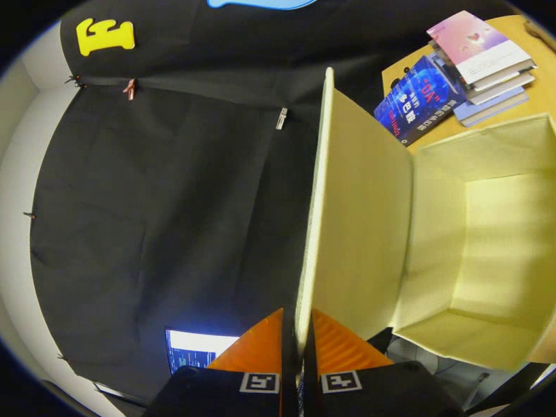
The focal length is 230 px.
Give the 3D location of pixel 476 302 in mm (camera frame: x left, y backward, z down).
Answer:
(-313, -240, 171)

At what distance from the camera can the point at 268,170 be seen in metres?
0.902

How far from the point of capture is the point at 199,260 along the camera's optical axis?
2.727 ft

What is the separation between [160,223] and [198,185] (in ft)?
0.725

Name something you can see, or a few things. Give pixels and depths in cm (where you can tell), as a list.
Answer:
- dark blue book (417, 97): 39.7 cm
- pale cream storage box (506, 249)
- lit screen (197, 349): 59.5 cm

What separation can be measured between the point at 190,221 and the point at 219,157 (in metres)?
0.298

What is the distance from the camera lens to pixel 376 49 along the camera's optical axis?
1.795 feet

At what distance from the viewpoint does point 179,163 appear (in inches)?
32.79

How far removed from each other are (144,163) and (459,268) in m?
1.030

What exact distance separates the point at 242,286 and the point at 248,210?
0.341m

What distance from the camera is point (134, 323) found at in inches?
28.58

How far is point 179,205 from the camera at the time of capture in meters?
0.826

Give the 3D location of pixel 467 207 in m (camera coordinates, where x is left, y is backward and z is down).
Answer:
(-0.326, -0.306, -0.005)

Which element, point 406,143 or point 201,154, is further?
point 201,154

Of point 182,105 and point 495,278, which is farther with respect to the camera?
point 182,105

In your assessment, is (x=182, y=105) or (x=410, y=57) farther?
(x=182, y=105)

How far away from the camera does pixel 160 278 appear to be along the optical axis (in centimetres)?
78.3

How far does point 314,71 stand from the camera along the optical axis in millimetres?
733
